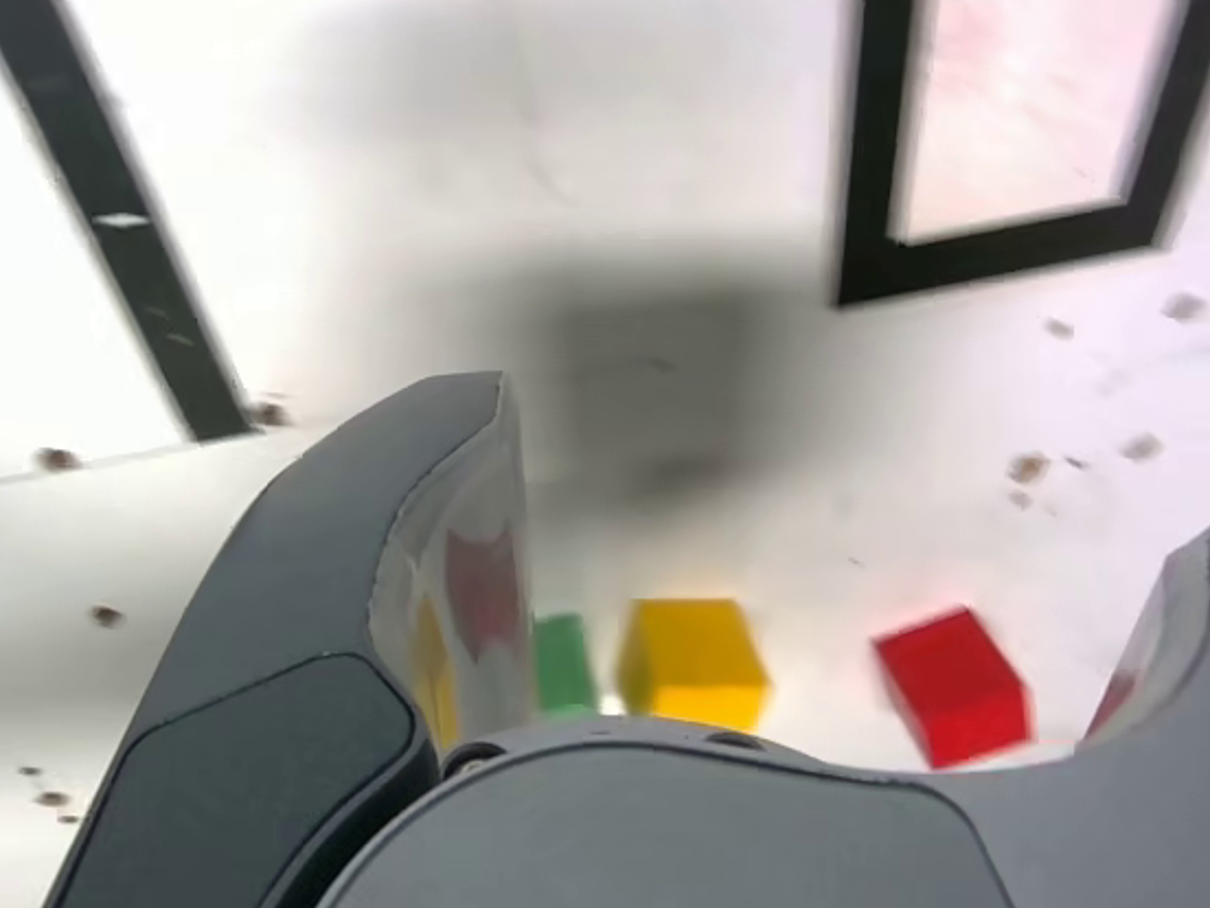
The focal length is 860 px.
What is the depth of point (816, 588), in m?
0.32
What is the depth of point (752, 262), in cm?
23.2
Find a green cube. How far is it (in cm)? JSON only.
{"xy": [560, 634], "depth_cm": 30.7}
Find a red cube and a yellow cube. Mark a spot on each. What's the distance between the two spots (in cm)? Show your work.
Red cube: pixel (959, 694), depth: about 31.2 cm
Yellow cube: pixel (691, 665), depth: about 28.9 cm
Offset in the image plane: about 10.5 cm
Depth offset = 31.2 - 28.9 = 2.3 cm
Distance = sqrt(offset in the image plane^2 + depth offset^2) = sqrt(10.5^2 + 2.3^2) = 10.7 cm
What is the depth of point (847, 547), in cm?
30.5
